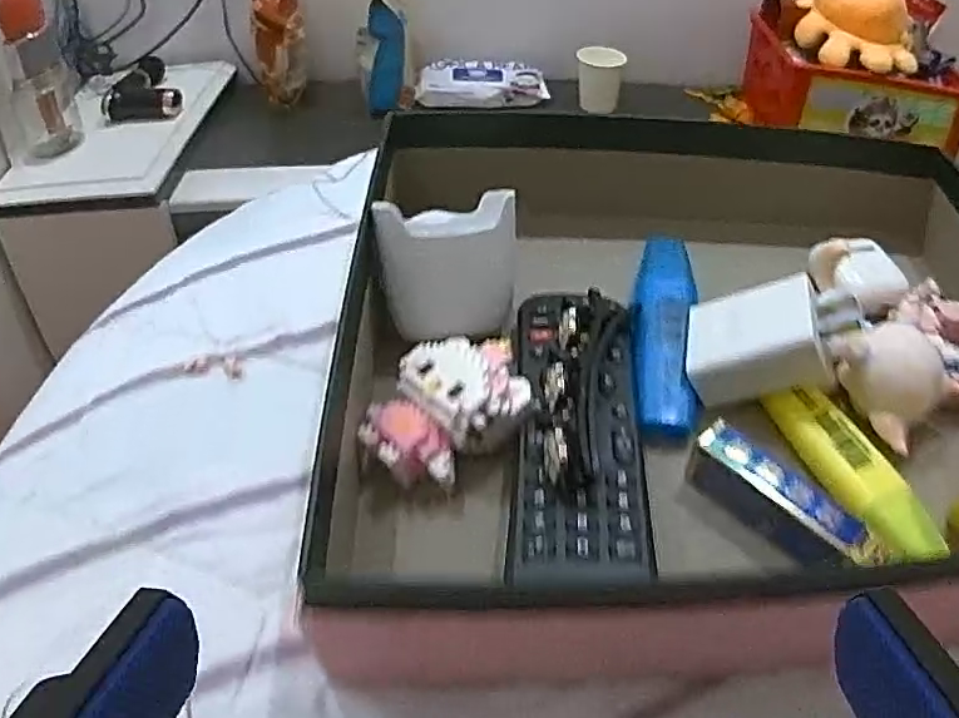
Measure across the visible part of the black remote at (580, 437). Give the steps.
True size ≈ 3.9 cm
Edge pixels: (520, 437), (638, 437)
Size in pixels = 638 − 520 = 118 px
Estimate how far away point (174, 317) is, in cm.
31.6
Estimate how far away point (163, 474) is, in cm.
25.7
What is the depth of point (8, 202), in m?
0.89
